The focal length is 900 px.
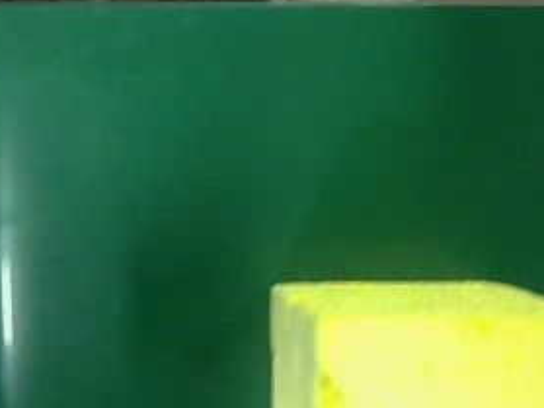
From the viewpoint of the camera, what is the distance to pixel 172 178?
0.225 metres

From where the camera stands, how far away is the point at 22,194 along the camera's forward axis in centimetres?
22.2

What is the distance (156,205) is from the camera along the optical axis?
225 mm

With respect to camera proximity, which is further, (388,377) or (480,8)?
(480,8)

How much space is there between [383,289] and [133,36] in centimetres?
8.7

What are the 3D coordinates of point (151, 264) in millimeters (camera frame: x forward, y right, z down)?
(226, -30, 15)

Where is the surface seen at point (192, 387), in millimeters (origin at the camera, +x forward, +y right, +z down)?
(229, -20, 47)

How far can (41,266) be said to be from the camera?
8.81 inches

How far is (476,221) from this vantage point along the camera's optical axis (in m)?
0.233

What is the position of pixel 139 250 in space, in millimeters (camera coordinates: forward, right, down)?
(225, -33, 12)

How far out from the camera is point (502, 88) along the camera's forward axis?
232 millimetres

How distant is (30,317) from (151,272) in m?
0.032

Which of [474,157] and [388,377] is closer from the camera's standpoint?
[388,377]

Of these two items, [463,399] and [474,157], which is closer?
[463,399]

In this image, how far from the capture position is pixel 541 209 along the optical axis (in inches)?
9.24

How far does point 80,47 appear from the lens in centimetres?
22.1

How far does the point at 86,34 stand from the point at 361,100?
0.071 meters

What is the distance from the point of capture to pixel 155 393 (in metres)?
0.228

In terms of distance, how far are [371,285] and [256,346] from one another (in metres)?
0.033

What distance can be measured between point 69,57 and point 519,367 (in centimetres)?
12.7

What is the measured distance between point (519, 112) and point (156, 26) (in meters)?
0.094
